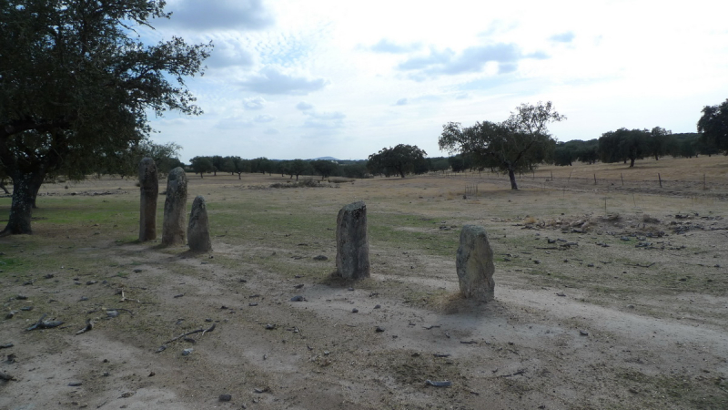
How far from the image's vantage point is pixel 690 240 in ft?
44.4

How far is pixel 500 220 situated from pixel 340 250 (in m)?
13.4

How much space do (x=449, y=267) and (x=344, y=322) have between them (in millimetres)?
4585

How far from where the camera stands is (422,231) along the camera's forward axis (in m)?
17.8

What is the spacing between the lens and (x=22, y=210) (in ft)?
53.2

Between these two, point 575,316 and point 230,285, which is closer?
point 575,316

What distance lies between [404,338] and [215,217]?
18.3 m

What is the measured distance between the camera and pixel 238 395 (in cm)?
521

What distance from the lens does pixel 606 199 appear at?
95.1ft

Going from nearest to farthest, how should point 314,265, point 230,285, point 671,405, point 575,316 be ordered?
point 671,405 → point 575,316 → point 230,285 → point 314,265

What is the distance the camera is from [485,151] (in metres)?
41.7

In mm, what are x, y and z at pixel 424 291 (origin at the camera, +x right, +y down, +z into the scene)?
(1099, 1562, 8617)

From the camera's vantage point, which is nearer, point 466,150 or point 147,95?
point 147,95

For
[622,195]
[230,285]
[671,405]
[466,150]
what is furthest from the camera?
[466,150]

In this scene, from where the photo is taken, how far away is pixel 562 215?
71.4 feet

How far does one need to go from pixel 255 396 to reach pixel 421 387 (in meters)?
1.83

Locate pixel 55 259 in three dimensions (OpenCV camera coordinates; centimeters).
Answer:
(-809, 142, 1246)

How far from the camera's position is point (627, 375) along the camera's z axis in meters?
5.36

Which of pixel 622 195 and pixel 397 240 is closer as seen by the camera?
pixel 397 240

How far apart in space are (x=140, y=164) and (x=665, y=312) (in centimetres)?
1438

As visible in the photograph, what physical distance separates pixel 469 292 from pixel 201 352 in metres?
4.08

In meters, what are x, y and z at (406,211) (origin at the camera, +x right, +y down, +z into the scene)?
(2.32, 0.37, 26.00)

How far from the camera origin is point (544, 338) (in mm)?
6359
